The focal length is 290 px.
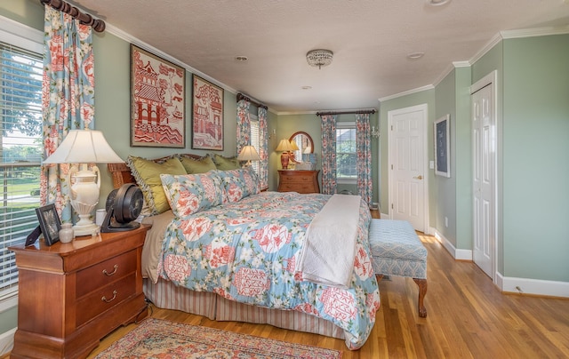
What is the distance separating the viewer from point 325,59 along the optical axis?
120 inches

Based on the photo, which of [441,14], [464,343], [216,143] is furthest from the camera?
[216,143]

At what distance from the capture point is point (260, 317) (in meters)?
2.17

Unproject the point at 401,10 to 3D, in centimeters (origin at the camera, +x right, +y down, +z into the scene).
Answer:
(92, -133, 225)

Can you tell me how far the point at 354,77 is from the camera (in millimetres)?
4117

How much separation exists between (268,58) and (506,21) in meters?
2.25

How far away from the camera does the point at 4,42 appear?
6.03 ft

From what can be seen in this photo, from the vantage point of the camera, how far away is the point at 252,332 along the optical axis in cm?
209

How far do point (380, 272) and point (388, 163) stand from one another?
3738 millimetres

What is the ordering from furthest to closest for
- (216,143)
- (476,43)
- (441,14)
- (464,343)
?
1. (216,143)
2. (476,43)
3. (441,14)
4. (464,343)

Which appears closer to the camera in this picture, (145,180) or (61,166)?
(61,166)

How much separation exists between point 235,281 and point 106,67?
217cm

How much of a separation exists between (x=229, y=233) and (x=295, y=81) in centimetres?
290

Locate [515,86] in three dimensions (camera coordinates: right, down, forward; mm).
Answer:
(2148, -865, 2674)

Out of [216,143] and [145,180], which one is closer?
[145,180]

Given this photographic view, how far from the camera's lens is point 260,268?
2.01 meters

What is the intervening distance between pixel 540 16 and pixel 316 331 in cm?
308

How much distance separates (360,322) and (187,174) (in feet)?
6.75

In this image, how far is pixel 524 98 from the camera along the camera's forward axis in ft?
8.69

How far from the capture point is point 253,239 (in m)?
2.07

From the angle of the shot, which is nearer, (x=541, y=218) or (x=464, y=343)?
(x=464, y=343)

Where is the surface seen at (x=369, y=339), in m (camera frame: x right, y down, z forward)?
(0.59, 1.11, 1.99)

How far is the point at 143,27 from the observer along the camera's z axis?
254 centimetres
